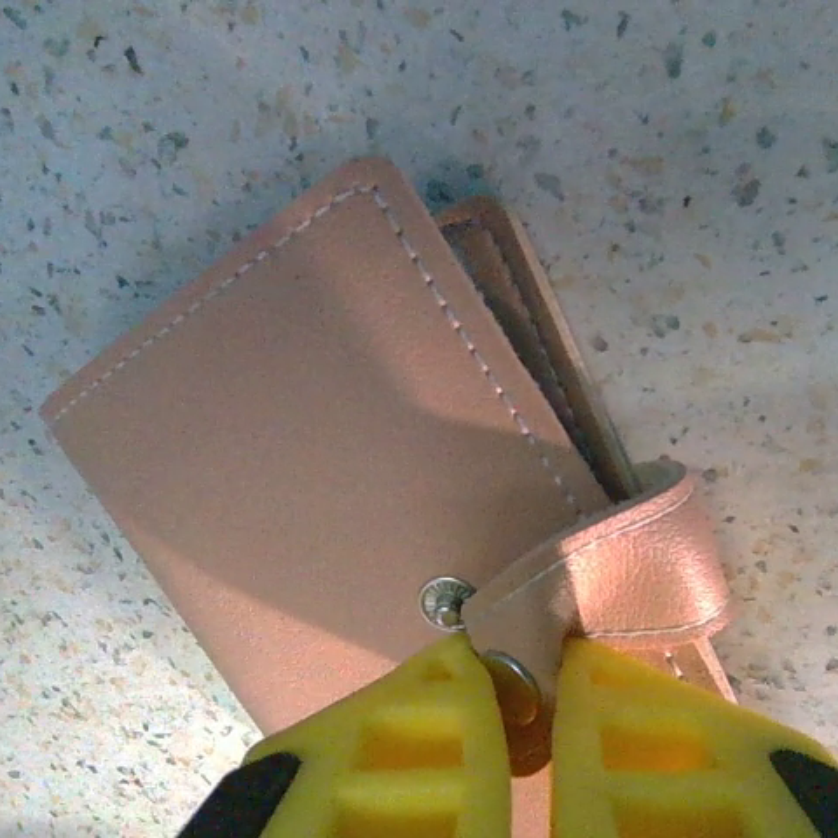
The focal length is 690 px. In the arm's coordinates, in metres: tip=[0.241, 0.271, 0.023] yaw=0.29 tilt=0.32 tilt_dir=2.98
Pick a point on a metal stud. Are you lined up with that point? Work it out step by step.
Metal stud: at (446, 603)
Where the gripper would land: (560, 616)
Gap right in the picture ~ -0.011 m
Gap up in the picture ~ 0.012 m
Picture right, in the arm's axes = (cos(yaw), sin(yaw)) = (cos(0.29), sin(0.29)) = (0.958, 0.286)
Picture up, in the arm's axes = (-sin(yaw), cos(yaw)) = (-0.286, 0.958)
Move = gap right * picture right + gap up * picture up = -0.011 * (0.958, 0.286) + 0.012 * (-0.286, 0.958) = (-0.014, 0.008) m
Goal = tip + move = (0.241, 0.271) + (-0.014, 0.008) = (0.227, 0.279) m
Length of the move = sqrt((-0.014)**2 + 0.008**2) = 0.016 m
Lined up (within 0.02 m)? 0.016 < 0.02, so yes
